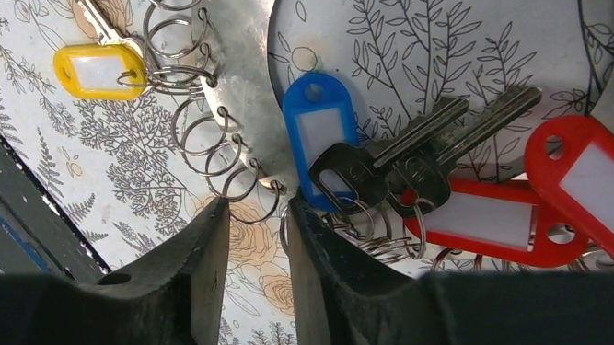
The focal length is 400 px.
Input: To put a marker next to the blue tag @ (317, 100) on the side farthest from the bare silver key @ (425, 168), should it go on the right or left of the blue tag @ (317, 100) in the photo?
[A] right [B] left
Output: [B]
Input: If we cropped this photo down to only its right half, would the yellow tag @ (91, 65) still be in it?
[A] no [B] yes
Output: [A]
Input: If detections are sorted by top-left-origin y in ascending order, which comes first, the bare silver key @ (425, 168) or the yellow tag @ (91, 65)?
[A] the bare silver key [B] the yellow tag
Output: [B]
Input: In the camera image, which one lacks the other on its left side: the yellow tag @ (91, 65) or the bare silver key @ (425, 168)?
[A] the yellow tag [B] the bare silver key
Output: [A]
